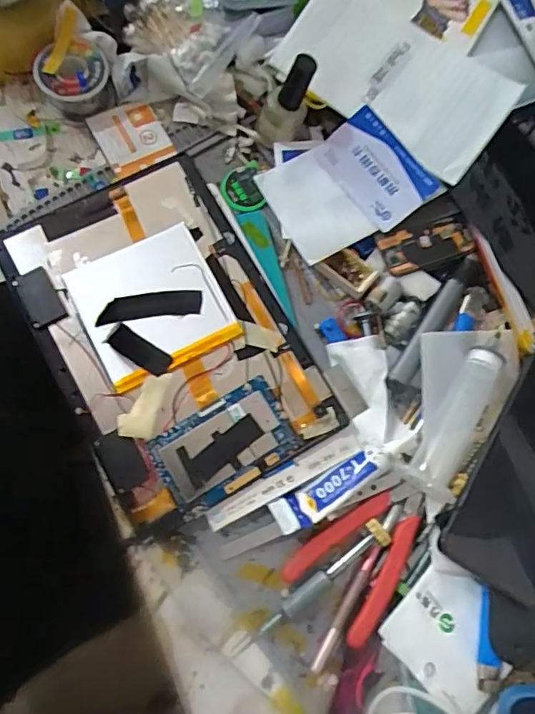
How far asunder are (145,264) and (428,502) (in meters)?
0.258

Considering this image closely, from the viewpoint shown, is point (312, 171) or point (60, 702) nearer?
point (312, 171)

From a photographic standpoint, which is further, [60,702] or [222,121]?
[60,702]

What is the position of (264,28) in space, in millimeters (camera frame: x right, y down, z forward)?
(-3, -267, 422)

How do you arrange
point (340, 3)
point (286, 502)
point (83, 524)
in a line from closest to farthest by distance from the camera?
point (286, 502)
point (340, 3)
point (83, 524)

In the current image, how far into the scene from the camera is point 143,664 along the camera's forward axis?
3.117 ft

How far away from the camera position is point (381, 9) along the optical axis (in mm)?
398

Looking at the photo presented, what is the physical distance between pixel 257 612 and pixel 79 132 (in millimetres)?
381

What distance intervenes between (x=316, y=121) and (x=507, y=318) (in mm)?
211

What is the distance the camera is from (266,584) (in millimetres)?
345

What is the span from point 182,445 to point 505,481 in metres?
0.489

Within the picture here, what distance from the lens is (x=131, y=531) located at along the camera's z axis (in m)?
0.350

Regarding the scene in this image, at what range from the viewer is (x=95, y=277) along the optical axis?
0.368 metres

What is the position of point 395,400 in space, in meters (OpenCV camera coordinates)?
(0.095, 0.033, 0.385)

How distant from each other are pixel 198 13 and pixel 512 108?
0.819 ft

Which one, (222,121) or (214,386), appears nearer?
(214,386)

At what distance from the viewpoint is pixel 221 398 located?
355mm

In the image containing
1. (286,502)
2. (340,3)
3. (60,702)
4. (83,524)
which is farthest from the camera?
(60,702)

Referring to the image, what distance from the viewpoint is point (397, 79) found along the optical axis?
0.400 meters

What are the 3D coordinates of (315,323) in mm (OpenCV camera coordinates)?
(36, -26, 390)

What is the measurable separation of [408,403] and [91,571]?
39.0 centimetres

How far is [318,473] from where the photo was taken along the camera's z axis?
35.8 cm

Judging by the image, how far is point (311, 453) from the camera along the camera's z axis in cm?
35.6
